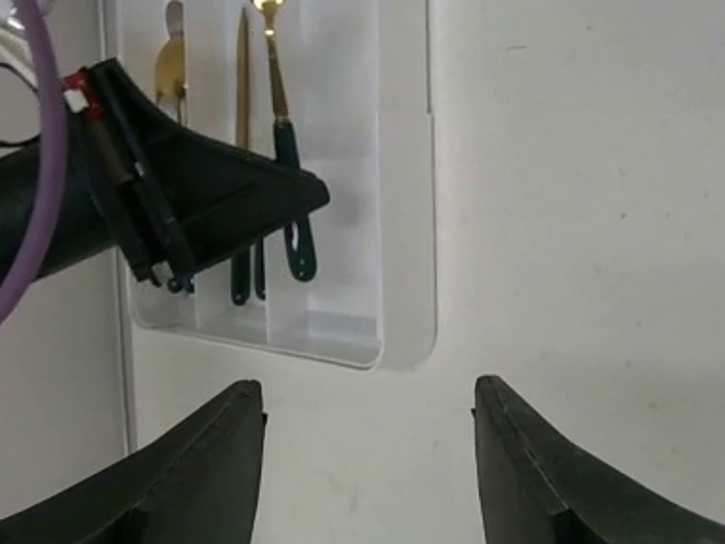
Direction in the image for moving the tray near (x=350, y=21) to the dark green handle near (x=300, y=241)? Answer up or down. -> down
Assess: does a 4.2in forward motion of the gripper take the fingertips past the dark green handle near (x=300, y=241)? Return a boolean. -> false
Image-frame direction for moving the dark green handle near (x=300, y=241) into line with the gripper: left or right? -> right
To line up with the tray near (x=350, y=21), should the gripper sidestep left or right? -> left
